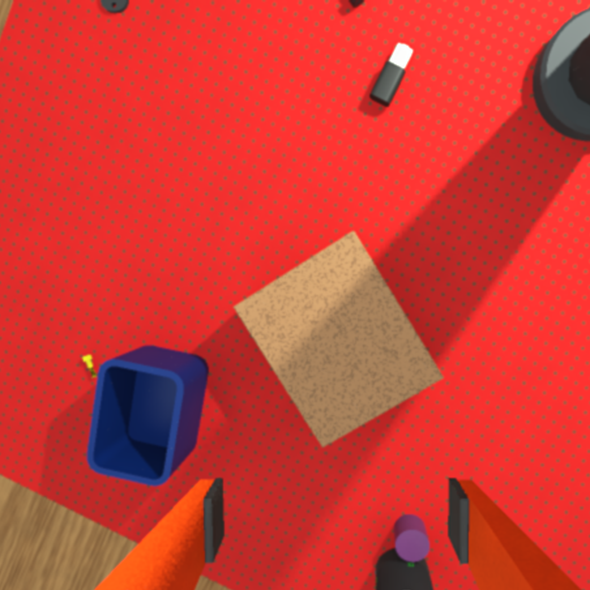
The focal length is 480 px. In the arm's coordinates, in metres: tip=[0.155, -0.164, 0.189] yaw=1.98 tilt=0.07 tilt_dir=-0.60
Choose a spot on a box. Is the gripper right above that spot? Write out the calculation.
Box: at (338, 340)
Where the gripper would land: (350, 357)
Gap right in the image ≈ -0.007 m
Gap up in the image ≈ 0.013 m
Image right, in the arm's axes = (cos(yaw), sin(yaw)) = (cos(1.98), sin(1.98)) = (-0.398, 0.917)
Image up, in the arm's axes = (-sin(yaw), cos(yaw)) = (-0.917, -0.398)
Move = gap right × image right + gap up × image up = -0.007 × (-0.398, 0.917) + 0.013 × (-0.917, -0.398) = (-0.009, -0.012) m
New position = tip + move = (0.155, -0.164) + (-0.009, -0.012) = (0.146, -0.176) m
Distance to move = √((-0.009)² + (-0.012)²) = 0.015 m
Lined up (within 0.02 m)? 0.015 < 0.02, so yes
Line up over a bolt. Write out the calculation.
Bolt: at (89, 364)
Where the gripper would land: (350, 357)
Gap right in the image ≈ -0.224 m
Gap up in the image ≈ -0.016 m
Image right, in the arm's axes = (cos(yaw), sin(yaw)) = (cos(1.98), sin(1.98)) = (-0.398, 0.917)
Image up, in the arm's axes = (-sin(yaw), cos(yaw)) = (-0.917, -0.398)
Move = gap right × image right + gap up × image up = -0.224 × (-0.398, 0.917) + (-0.016) × (-0.917, -0.398) = (0.104, -0.199) m
New position = tip + move = (0.155, -0.164) + (0.104, -0.199) = (0.259, -0.363) m
Distance to move = √(0.104² + (-0.199)²) = 0.225 m
Lined up already (within 0.02 m)? 0.225 ≥ 0.02, so no
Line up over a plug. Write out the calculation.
Plug: at (390, 76)
Where the gripper would land: (350, 357)
Gap right in the image ≈ 0.031 m
Gap up in the image ≈ 0.205 m
Image right, in the arm's axes = (cos(yaw), sin(yaw)) = (cos(1.98), sin(1.98)) = (-0.398, 0.917)
Image up, in the arm's axes = (-sin(yaw), cos(yaw)) = (-0.917, -0.398)
Move = gap right × image right + gap up × image up = 0.031 × (-0.398, 0.917) + 0.205 × (-0.917, -0.398) = (-0.200, -0.053) m
New position = tip + move = (0.155, -0.164) + (-0.200, -0.053) = (-0.045, -0.217) m
Distance to move = √((-0.200)² + (-0.053)²) = 0.207 m
Lined up already (within 0.02 m)? 0.207 ≥ 0.02, so no
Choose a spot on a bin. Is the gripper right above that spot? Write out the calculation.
Bin: at (146, 414)
Where the gripper would land: (350, 357)
Gap right in the image ≈ -0.176 m
Gap up in the image ≈ -0.060 m
Image right, in the arm's axes = (cos(yaw), sin(yaw)) = (cos(1.98), sin(1.98)) = (-0.398, 0.917)
Image up, in the arm's axes = (-sin(yaw), cos(yaw)) = (-0.917, -0.398)
Move = gap right × image right + gap up × image up = -0.176 × (-0.398, 0.917) + (-0.060) × (-0.917, -0.398) = (0.125, -0.138) m
New position = tip + move = (0.155, -0.164) + (0.125, -0.138) = (0.280, -0.302) m
Distance to move = √(0.125² + (-0.138)²) = 0.186 m
Lined up (within 0.02 m)? 0.186 ≥ 0.02, so no
